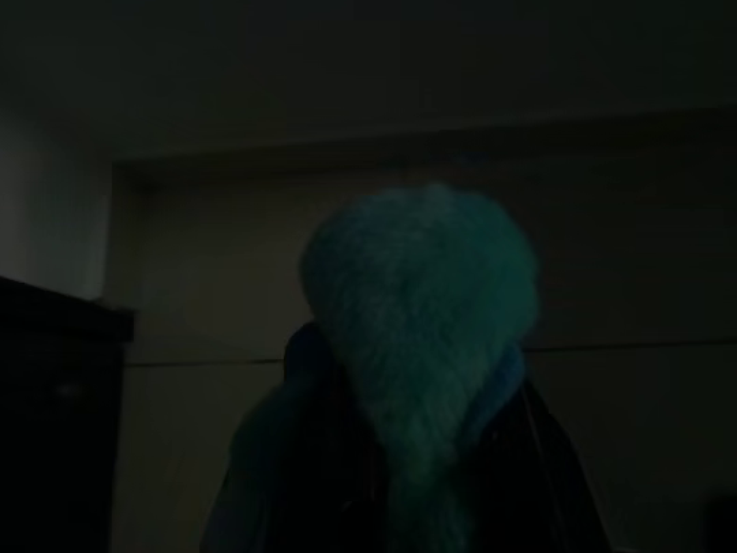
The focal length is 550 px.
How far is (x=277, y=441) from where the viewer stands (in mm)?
78

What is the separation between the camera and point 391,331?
71 mm

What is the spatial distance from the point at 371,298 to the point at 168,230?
30.85 inches

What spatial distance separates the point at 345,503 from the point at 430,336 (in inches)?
0.88

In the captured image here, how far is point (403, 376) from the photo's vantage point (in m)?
0.07

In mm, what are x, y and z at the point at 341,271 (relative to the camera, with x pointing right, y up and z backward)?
(-4, 1, -76)

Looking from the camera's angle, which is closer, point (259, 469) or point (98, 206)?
point (259, 469)

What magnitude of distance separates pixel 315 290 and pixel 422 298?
0.62 inches

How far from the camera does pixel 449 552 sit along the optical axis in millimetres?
66

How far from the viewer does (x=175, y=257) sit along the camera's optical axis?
78.4 cm

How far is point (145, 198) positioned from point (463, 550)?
2.687 ft

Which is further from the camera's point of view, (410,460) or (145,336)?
(145,336)

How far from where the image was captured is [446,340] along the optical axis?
0.232ft

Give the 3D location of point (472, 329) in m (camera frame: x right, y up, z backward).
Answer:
(0.014, -0.007, -0.073)

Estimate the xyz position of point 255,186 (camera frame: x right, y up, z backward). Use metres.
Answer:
(-0.165, 0.132, -0.798)

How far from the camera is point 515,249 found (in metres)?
0.08

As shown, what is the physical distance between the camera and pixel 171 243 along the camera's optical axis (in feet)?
2.59

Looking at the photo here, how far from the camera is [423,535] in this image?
67 millimetres

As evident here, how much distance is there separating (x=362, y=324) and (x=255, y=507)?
0.116 feet

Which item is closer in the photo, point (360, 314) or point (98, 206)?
point (360, 314)

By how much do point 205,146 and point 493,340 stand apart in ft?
2.42
